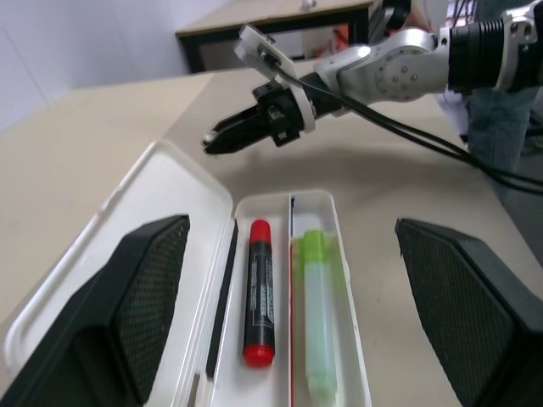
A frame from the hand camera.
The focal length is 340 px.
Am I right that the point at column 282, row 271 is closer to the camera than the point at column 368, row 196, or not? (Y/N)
Y
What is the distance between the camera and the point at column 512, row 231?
0.249 m
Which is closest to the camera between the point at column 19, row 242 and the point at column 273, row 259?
the point at column 273, row 259
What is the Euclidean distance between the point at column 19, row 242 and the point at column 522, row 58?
0.486 m
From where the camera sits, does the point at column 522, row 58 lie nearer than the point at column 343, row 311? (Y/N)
N
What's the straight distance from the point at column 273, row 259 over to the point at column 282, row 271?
0.016 m
